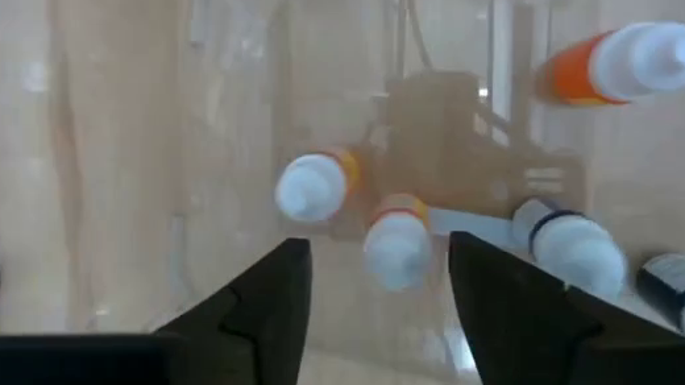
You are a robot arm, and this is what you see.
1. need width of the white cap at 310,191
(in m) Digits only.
0.020
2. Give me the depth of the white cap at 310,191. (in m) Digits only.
0.121
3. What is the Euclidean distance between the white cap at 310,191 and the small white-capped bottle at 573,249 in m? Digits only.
0.070
